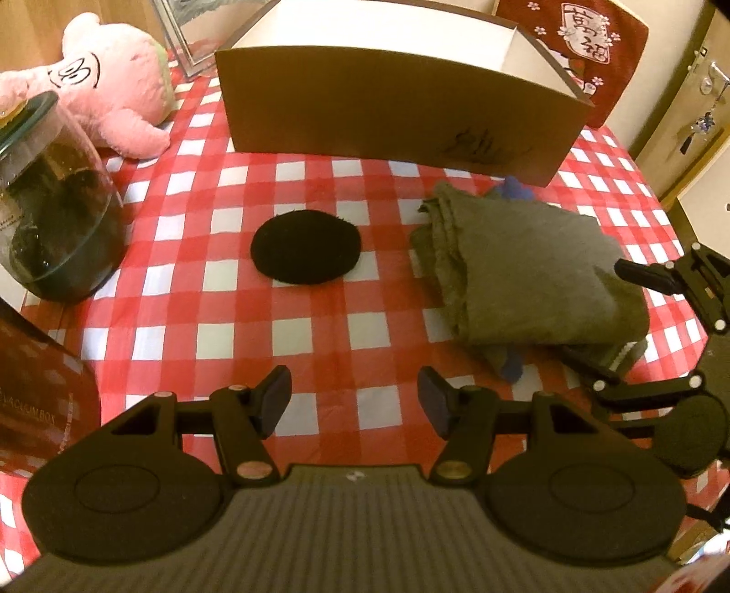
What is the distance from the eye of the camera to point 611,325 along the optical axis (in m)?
0.198

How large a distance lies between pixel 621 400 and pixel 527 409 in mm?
110

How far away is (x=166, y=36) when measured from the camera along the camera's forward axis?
0.323 meters

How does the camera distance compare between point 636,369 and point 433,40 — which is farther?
point 433,40

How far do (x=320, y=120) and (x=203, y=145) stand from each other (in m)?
0.139

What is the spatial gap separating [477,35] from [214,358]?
0.515 metres

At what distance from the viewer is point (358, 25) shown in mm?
374

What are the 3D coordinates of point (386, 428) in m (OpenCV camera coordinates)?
(0.020, 0.088, 0.204)

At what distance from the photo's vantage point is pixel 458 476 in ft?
0.192

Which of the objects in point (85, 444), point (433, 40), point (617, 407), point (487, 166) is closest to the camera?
point (85, 444)

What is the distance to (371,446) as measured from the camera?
0.197m

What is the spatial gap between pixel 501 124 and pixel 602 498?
302mm

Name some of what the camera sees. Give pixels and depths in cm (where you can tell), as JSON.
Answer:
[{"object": "red-checked tablecloth", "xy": [219, 337], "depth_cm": 22.6}, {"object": "pink plush toy", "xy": [105, 86], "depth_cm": 21.9}, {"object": "open cardboard box", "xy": [388, 114], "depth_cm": 26.9}, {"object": "folded olive-grey cloth", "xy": [524, 269], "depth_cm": 21.8}, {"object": "glass jar", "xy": [54, 205]}]

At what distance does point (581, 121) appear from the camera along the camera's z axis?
23.6 cm

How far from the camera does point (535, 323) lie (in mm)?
202

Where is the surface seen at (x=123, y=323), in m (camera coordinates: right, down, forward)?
(-0.183, 0.027, 0.224)

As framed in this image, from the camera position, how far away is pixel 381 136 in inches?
11.51

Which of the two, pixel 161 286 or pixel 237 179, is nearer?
pixel 161 286
